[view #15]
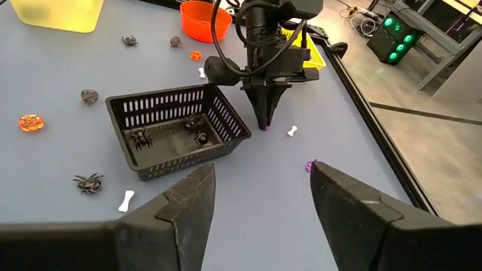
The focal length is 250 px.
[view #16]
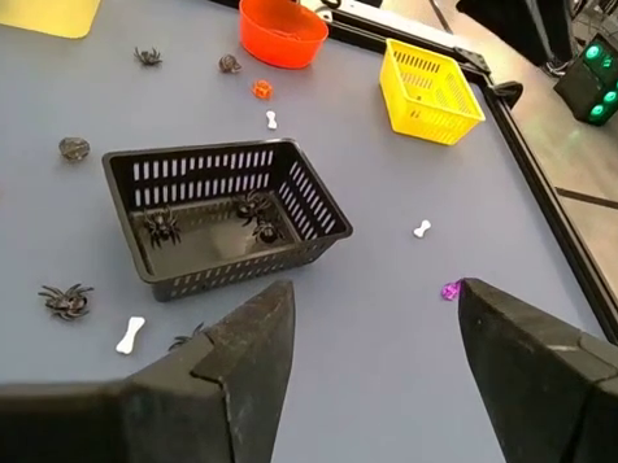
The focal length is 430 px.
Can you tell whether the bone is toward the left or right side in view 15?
Left
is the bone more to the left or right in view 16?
Left
